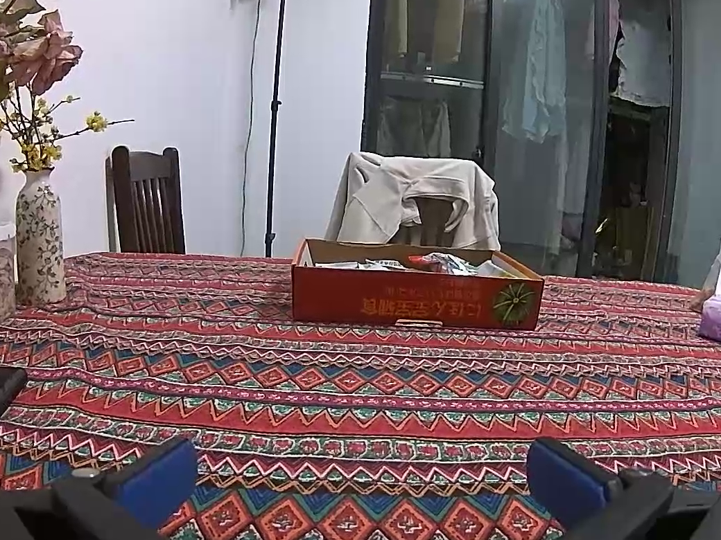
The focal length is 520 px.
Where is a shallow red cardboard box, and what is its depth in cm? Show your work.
Position in the image: (326, 295)
Edges: (293, 279), (541, 291)
Apparent size = √((541 − 293)² + (291 − 279)²) = 248 px
True size ≈ 31.9 cm
Distance from the camera = focal length × true size ÷ apparent size = 520 × 31.9 ÷ 248 = 66.9 cm
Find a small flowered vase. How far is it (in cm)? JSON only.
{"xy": [41, 282], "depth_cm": 62.0}
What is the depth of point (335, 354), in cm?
54.5
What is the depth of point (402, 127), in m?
2.348
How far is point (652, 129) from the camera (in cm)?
294.8
